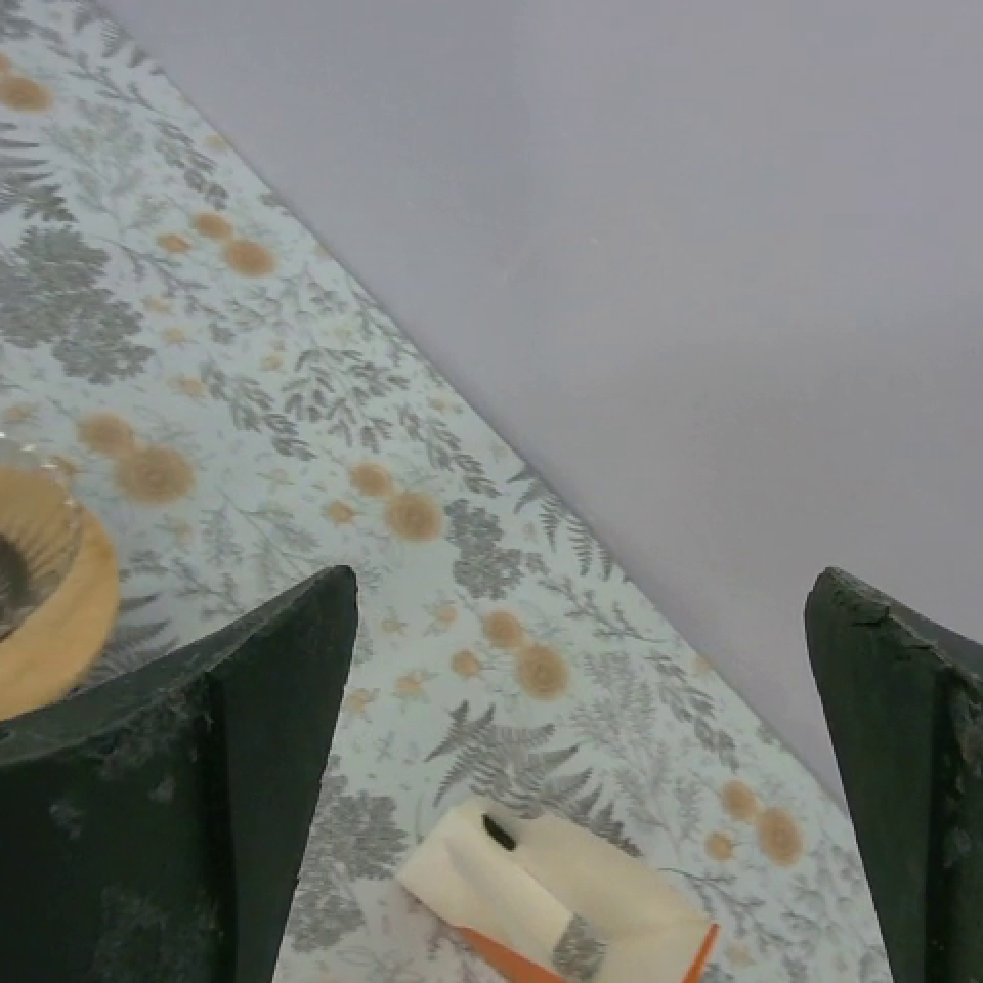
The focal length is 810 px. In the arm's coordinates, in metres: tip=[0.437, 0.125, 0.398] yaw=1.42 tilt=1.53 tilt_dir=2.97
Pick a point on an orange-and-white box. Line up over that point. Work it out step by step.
Orange-and-white box: at (556, 910)
Where the gripper would land: (241, 916)
Offset right in the image ≈ 0.180 m
Offset up in the image ≈ 0.013 m
Image right, in the arm's axes = (cos(yaw), sin(yaw)) = (cos(1.42), sin(1.42)) = (0.150, 0.989)
Image up, in the arm's axes = (-sin(yaw), cos(yaw)) = (-0.989, 0.150)
Move = offset right * image right + offset up * image up = 0.180 * (0.150, 0.989) + 0.013 * (-0.989, 0.150) = (0.014, 0.180) m
Goal = tip + move = (0.437, 0.125) + (0.014, 0.180) = (0.451, 0.305) m
Distance to move = sqrt(0.014^2 + 0.180^2) = 0.181 m
Lined up before the move (within 0.02 m)? 0.181 >= 0.02, so no
